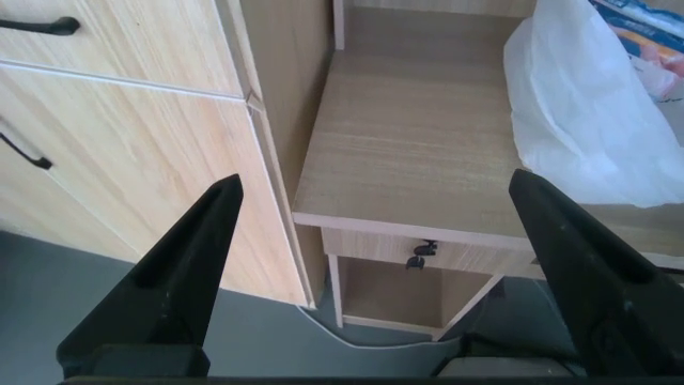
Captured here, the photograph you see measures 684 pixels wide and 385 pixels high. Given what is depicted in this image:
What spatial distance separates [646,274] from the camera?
8.3 cm

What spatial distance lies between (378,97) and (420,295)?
601 millimetres

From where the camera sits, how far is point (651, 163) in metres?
0.362

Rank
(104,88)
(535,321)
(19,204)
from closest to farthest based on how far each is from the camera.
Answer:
(104,88) < (19,204) < (535,321)

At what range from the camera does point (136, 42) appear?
32.8 centimetres

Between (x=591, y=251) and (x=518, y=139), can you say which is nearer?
(x=591, y=251)

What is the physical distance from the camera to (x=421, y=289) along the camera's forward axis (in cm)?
94.1

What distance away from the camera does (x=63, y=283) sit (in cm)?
112.7

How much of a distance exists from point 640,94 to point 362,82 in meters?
0.333

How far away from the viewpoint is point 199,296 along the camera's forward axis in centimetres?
9.5

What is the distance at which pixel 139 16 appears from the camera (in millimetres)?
304

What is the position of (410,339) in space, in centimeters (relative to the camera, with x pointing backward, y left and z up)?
(-98.1, -19.6, -39.1)

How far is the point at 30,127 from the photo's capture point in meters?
0.501

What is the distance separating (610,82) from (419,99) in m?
0.225

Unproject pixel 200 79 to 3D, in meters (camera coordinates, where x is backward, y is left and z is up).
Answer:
(-0.348, 0.139, 0.119)

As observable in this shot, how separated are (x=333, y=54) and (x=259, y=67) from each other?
0.837 ft

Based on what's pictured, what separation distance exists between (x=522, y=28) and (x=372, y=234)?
36.1 cm

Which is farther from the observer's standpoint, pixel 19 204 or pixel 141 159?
pixel 19 204

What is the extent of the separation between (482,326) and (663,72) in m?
0.782

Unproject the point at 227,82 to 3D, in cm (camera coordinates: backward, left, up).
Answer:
(-34.5, 11.1, 11.4)

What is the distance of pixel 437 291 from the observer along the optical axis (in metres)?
0.940

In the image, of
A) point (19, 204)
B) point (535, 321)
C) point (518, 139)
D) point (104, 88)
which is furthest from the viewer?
point (535, 321)
